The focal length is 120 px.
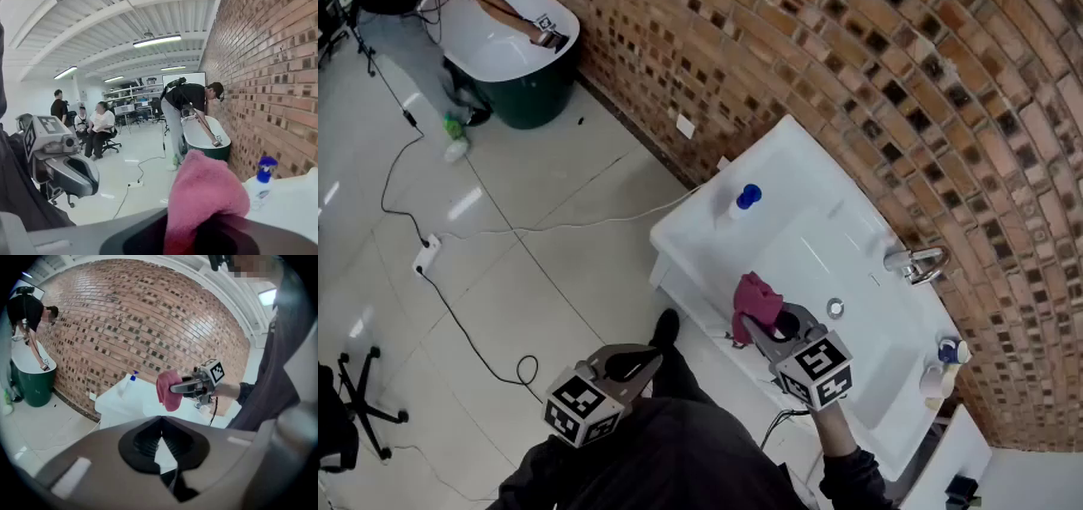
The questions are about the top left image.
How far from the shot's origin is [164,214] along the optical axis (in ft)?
0.254

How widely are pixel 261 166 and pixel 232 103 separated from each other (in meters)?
1.332

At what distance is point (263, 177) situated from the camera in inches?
6.89

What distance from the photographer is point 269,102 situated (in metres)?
0.565

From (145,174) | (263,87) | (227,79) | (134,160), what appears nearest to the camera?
(263,87)

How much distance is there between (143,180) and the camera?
1.638m

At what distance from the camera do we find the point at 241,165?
98.6 centimetres

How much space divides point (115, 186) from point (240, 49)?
225.1 cm

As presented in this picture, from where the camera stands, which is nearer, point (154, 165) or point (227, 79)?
point (227, 79)

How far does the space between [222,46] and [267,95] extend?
4.464ft

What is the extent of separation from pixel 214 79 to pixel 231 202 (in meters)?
2.579

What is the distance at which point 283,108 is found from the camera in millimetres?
441

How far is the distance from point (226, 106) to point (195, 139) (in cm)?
64.0

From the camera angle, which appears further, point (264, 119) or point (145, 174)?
point (145, 174)

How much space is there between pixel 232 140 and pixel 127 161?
1900 mm

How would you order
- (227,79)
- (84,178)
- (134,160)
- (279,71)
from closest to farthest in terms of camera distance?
(84,178), (279,71), (227,79), (134,160)

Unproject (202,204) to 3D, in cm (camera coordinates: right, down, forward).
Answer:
(2.7, 4.9, 6.3)

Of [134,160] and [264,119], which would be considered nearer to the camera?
[264,119]

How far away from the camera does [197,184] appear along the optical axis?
0.075 m

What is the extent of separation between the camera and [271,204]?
0.665ft

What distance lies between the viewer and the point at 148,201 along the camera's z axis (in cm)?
122.9

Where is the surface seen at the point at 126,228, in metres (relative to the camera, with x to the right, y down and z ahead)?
(-0.022, 0.059, 0.056)

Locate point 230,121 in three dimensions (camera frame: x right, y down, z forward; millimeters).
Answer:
(895, -102, 1357)
